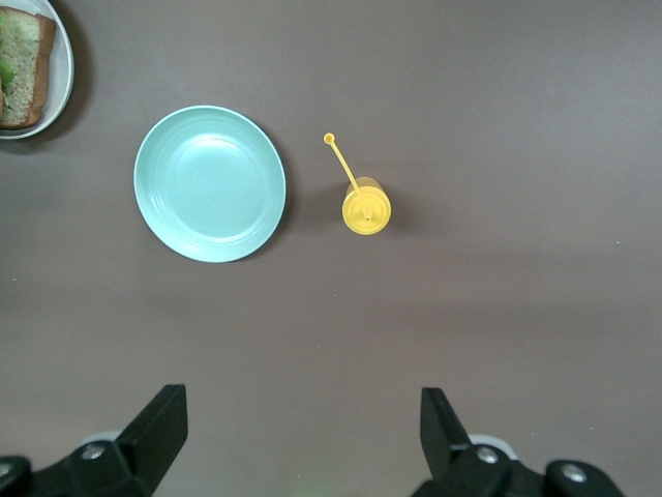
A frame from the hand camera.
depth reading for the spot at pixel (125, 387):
61.9 cm
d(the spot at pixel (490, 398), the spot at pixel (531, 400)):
5.9 cm
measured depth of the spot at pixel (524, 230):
52.6 cm
